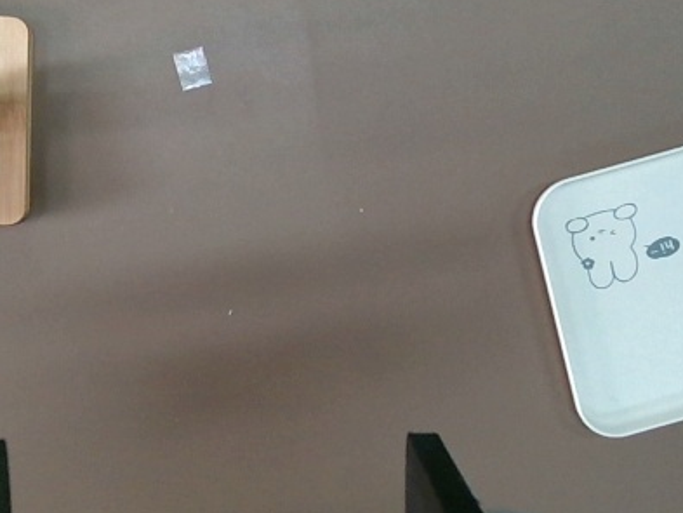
Lateral avoidance of the small pale scrap at column 193, row 68: which direction should the gripper move? Answer: right
Does forward motion of 200 mm put the gripper's fingertips on the far side of the point level with the small pale scrap at column 193, row 68? True or false? Answer: false
